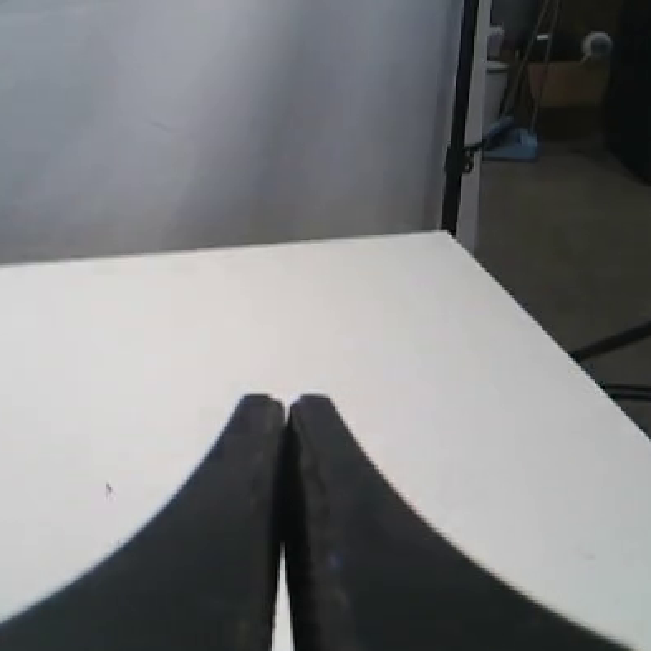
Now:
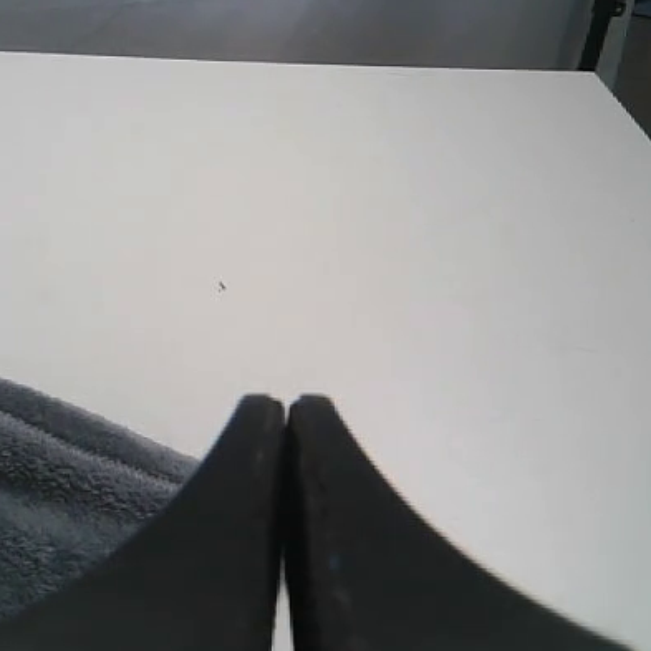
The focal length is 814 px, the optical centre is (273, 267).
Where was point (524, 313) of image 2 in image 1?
[399, 488]
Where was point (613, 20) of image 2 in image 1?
[464, 177]
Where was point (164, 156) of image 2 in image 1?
[37, 374]
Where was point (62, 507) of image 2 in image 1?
out of view
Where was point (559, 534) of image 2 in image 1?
out of view
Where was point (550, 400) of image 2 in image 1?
hidden
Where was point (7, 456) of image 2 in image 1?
out of view
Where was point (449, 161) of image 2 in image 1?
[318, 339]
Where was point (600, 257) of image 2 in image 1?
[465, 418]
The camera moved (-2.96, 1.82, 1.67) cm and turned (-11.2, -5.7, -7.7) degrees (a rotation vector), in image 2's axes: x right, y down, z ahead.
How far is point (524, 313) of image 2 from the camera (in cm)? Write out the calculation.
Match in image 1: (399, 488)
Lens distortion: small
With the camera's turn undone = (399, 488) rotated by (11.2, 5.7, 7.7) degrees = (458, 346)
Parallax in x = 458 − 524 = -66 px
Pixels from centre = 458 − 273 = 185 px
Depth = (focal length × move right − pixels from centre × move ahead) / parallax = (814 × (-2.96) − 185 × 1.67) / (-66) = (-2409.44 − 308.95) / (-66) = -2718.39 / (-66) = 41.2 cm
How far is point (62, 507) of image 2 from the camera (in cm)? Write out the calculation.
Match in image 1: out of view, so can't triangulate
Depth ≈ 29.0 cm
